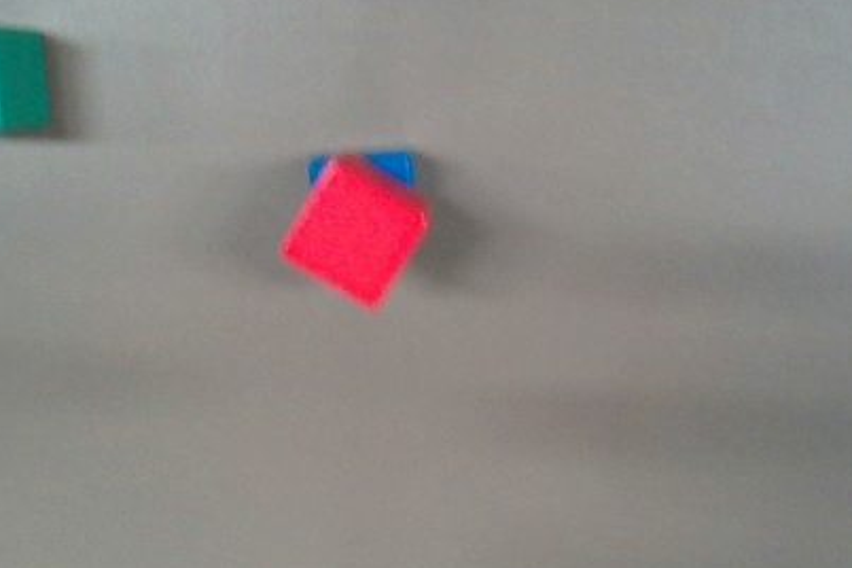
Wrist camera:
> To pick up the red block @ (355, 229), how wide is it across? Tell me briefly.
Maybe 50mm.
> What's the z-distance of the blue block @ (401, 166) from the camera? Tell me briefly.
Roughly 395mm from the viewpoint.
> Measure the straight-line distance from the red block @ (355, 229) to the blue block @ (401, 166). Tell me briefly.
roughly 59mm
